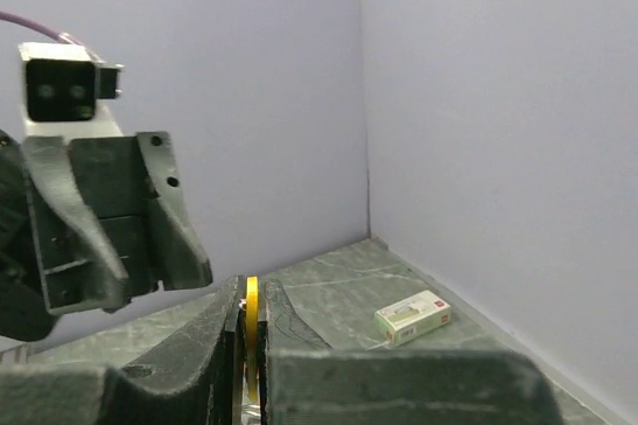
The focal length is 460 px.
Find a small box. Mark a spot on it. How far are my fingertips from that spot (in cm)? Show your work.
Where the fingertips would meet: at (263, 282), depth: about 14.9 cm
Small box: at (411, 318), depth: about 72.3 cm
Forward = object depth - fingertip depth = 72.3 - 14.9 = 57.4 cm
Right of the fingertips: about 22.0 cm
Down from the fingertips: about 12.2 cm
Total distance = sqrt(forward^2 + right^2 + down^2) = sqrt(57.4^2 + 22.0^2 + 12.2^2) = 62.7 cm
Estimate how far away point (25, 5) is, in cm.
61.4
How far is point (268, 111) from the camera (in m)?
0.82
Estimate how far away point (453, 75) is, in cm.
67.1
